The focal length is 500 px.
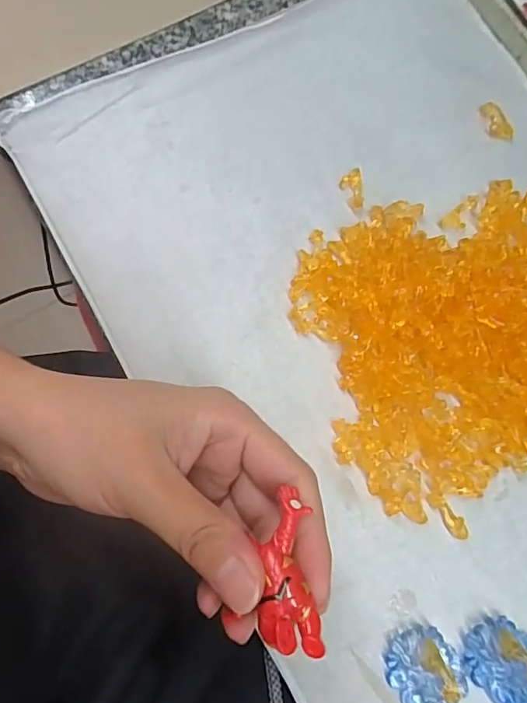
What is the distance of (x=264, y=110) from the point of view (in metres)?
0.282

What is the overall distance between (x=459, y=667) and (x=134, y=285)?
22.6 centimetres

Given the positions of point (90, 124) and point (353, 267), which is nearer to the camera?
point (353, 267)

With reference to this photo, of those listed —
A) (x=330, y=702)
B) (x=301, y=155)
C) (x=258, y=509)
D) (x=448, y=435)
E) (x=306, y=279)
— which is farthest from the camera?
(x=301, y=155)

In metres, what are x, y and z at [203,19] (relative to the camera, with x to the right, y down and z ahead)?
(-0.035, -0.186, 0.297)

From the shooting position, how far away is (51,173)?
0.874 feet

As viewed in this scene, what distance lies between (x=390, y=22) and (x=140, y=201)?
0.175m

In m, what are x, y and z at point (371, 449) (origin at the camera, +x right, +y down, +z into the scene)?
(0.048, 0.044, 0.225)

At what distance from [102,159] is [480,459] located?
9.56 inches

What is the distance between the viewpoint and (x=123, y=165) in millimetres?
271

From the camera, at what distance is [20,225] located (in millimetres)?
1261

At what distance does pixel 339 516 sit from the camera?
0.220 meters

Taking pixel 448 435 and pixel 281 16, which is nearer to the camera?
pixel 448 435

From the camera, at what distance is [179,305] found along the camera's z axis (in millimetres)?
248

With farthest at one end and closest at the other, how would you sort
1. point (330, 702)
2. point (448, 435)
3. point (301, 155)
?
point (301, 155) → point (448, 435) → point (330, 702)

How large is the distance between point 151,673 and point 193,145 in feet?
1.017

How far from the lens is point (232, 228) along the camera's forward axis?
0.864 ft

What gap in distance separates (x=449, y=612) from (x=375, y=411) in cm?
9.3

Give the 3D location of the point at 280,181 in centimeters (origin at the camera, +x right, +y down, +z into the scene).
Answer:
(0.8, -8.9, 27.2)

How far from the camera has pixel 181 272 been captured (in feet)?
0.830

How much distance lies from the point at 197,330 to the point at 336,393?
0.074 meters

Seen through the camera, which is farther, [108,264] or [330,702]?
[108,264]

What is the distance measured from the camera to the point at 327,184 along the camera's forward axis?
0.275 m
